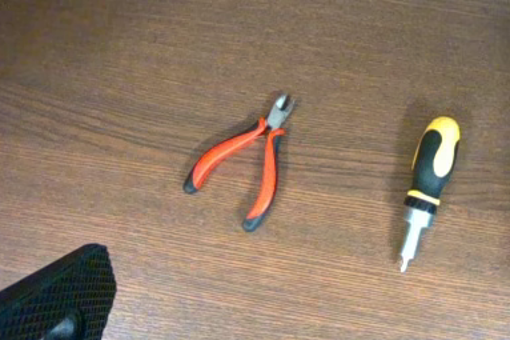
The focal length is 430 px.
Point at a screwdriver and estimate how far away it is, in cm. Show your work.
Location: (434, 156)
Endpoints: (400, 261), (448, 118)
Span in the image = sqrt((448 - 400)^2 + (261 - 118)^2) = 151 px
Actual span ≈ 11.3 cm
Distance = focal length * actual span / span in the image = 430 * 11.3 / 151 = 32.2 cm
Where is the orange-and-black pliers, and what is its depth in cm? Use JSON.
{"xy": [269, 124], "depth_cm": 34.7}
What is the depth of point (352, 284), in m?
0.323
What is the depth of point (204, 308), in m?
0.317
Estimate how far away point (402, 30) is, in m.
0.383
